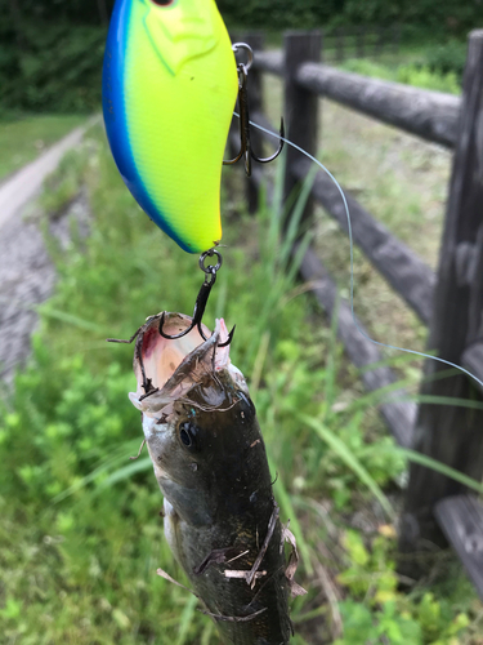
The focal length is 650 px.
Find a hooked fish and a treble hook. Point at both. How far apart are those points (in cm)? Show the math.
Hooked fish: pixel (214, 479), depth: about 26.9 cm
Treble hook: pixel (246, 116), depth: about 27.0 cm
Difference across the image: about 15.0 cm
Depth difference = 27.0 - 26.9 = 0.1 cm
Distance = sqrt(difference across the image^2 + depth difference^2) = sqrt(15.0^2 + 0.1^2) = 15.0 cm
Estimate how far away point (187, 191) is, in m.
0.260
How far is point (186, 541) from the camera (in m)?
0.285
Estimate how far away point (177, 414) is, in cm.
26.6
